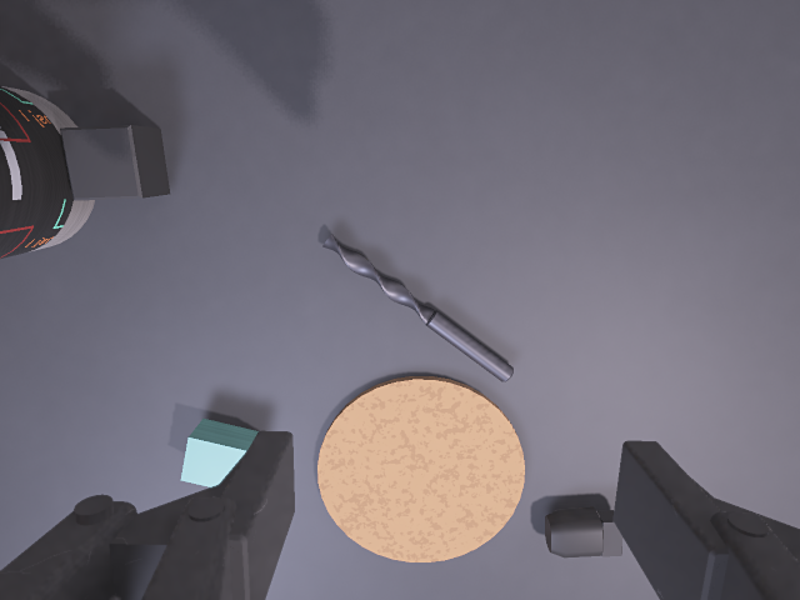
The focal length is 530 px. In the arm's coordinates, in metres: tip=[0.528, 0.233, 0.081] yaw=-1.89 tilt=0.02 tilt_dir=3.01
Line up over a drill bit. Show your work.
Drill bit: at (425, 313)
Spot straight below the gripper: (427, 297)
Error right in the image ≈ -0.002 m
Error up in the image ≈ -0.005 m
Image right, in the arm's axes = (cos(yaw), sin(yaw)) = (cos(-1.89), sin(-1.89)) = (-0.314, -0.949)
Image up, in the arm's axes = (-sin(yaw), cos(yaw)) = (0.949, -0.314)
Move = error right * image right + error up * image up = -0.002 * (-0.314, -0.949) + (-0.005) * (0.949, -0.314) = (-0.004, 0.003) m
Target = tip + move = (0.528, 0.233) + (-0.004, 0.003) = (0.524, 0.236) m
Distance to move = sqrt((-0.004)^2 + 0.003^2) = 0.005 m
Lined up already (within 0.02 m)? 0.005 < 0.02, so yes
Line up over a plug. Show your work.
Plug: at (583, 533)
Spot straight below the gripper: (427, 297)
Error right in the image ≈ 0.072 m
Error up in the image ≈ -0.103 m
Image right, in the arm's axes = (cos(yaw), sin(yaw)) = (cos(-1.89), sin(-1.89)) = (-0.314, -0.949)
Image up, in the arm's axes = (-sin(yaw), cos(yaw)) = (0.949, -0.314)
Move = error right * image right + error up * image up = 0.072 * (-0.314, -0.949) + (-0.103) * (0.949, -0.314) = (-0.120, -0.036) m
Target = tip + move = (0.528, 0.233) + (-0.120, -0.036) = (0.408, 0.197) m
Distance to move = sqrt((-0.120)^2 + (-0.036)^2) = 0.125 m
Lined up already (within 0.02 m)? 0.125 >= 0.02, so no
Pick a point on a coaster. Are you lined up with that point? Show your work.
Coaster: at (420, 469)
Spot straight below the gripper: (427, 297)
Error right in the image ≈ -0.001 m
Error up in the image ≈ -0.079 m
Image right, in the arm's axes = (cos(yaw), sin(yaw)) = (cos(-1.89), sin(-1.89)) = (-0.314, -0.949)
Image up, in the arm's axes = (-sin(yaw), cos(yaw)) = (0.949, -0.314)
Move = error right * image right + error up * image up = -0.001 * (-0.314, -0.949) + (-0.079) * (0.949, -0.314) = (-0.075, 0.026) m
Target = tip + move = (0.528, 0.233) + (-0.075, 0.026) = (0.453, 0.259) m
Distance to move = sqrt((-0.075)^2 + 0.026^2) = 0.079 m
Lined up (within 0.02 m)? 0.079 >= 0.02, so no
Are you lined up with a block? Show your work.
Block: at (214, 451)
Spot straight below the gripper: (427, 297)
Error right in the image ≈ -0.089 m
Error up in the image ≈ -0.065 m
Image right, in the arm's axes = (cos(yaw), sin(yaw)) = (cos(-1.89), sin(-1.89)) = (-0.314, -0.949)
Image up, in the arm's axes = (-sin(yaw), cos(yaw)) = (0.949, -0.314)
Move = error right * image right + error up * image up = -0.089 * (-0.314, -0.949) + (-0.065) * (0.949, -0.314) = (-0.034, 0.105) m
Target = tip + move = (0.528, 0.233) + (-0.034, 0.105) = (0.494, 0.338) m
Distance to move = sqrt((-0.034)^2 + 0.105^2) = 0.110 m
Lined up (within 0.02 m)? 0.110 >= 0.02, so no
